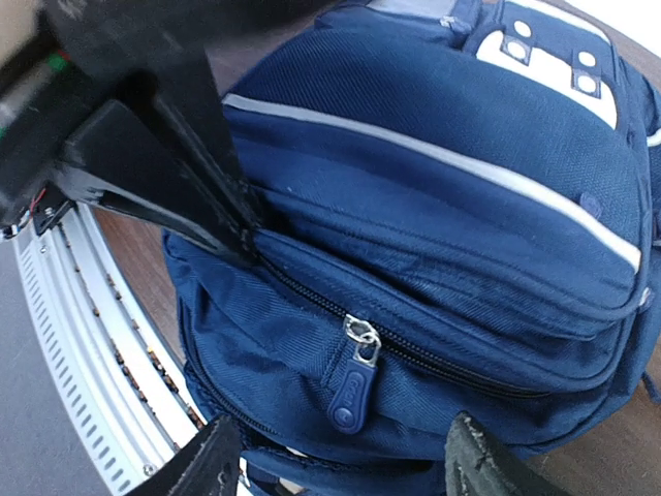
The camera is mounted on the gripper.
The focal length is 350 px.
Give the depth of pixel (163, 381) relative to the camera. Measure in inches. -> approximately 9.3 in
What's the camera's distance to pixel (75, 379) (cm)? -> approximately 24.1 cm
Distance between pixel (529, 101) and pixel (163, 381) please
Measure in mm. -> approximately 309 mm
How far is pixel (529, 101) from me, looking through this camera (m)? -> approximately 0.157 m
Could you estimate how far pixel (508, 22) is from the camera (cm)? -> approximately 22.9 cm
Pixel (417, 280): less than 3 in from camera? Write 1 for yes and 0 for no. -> 0
